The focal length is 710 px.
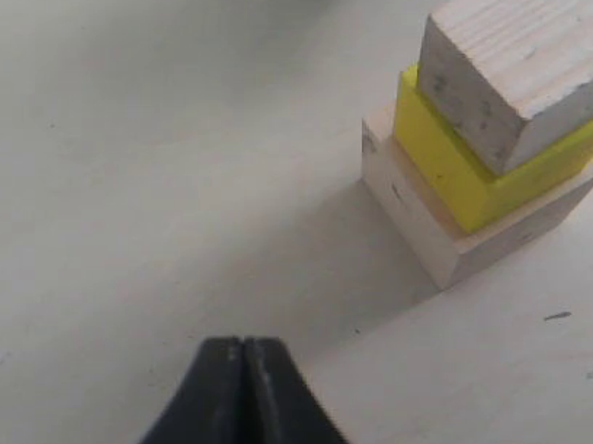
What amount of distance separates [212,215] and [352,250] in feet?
0.280

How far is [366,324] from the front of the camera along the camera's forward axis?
1.305 feet

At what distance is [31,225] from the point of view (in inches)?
17.09

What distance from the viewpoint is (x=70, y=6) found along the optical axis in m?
0.486

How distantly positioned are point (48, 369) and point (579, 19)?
12.69 inches

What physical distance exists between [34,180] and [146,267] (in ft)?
0.320

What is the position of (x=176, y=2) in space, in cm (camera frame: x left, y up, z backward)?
(8.1, 15.0, -47.9)

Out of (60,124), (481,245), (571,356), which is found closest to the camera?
(481,245)

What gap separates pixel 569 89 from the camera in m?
0.227

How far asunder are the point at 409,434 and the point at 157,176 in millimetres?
207

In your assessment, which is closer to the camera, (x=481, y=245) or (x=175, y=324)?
(x=481, y=245)

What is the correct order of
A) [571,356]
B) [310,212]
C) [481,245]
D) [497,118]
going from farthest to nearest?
[310,212], [571,356], [481,245], [497,118]

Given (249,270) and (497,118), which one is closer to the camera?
(497,118)

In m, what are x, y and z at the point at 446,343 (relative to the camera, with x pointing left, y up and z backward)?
(-0.079, -0.064, -0.392)

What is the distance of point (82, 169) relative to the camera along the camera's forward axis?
17.47 inches

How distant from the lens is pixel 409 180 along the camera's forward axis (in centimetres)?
33.8

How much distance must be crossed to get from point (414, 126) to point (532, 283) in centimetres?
14.0

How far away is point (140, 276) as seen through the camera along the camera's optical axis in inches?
16.43

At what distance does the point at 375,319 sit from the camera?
15.69 inches

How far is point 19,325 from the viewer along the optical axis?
413 millimetres

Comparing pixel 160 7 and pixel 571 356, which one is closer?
pixel 571 356

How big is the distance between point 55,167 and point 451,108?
27.5 cm

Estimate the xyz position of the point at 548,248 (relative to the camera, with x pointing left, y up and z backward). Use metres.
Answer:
(-0.136, -0.014, -0.404)
